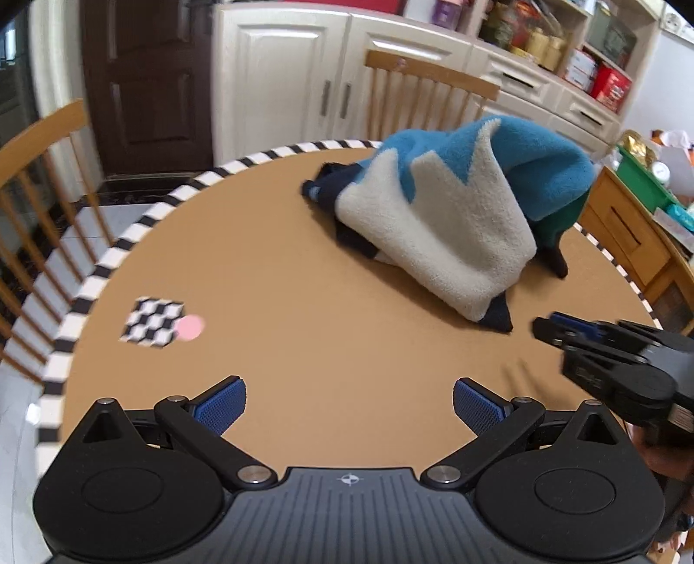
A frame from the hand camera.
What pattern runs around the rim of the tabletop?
The rim has alternating black and white blocks.

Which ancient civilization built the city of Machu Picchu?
The Inca civilization built Machu Picchu.

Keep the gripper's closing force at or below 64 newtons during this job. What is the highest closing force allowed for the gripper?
The highest closing force allowed is 64 newtons.

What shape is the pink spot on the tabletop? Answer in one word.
Round

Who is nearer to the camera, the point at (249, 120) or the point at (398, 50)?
point at (398, 50)

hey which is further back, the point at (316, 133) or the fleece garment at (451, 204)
point at (316, 133)

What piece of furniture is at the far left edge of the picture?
It is a wooden chair with a slatted back.

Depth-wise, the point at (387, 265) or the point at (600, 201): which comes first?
point at (387, 265)

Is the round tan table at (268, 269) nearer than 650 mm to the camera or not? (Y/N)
Y

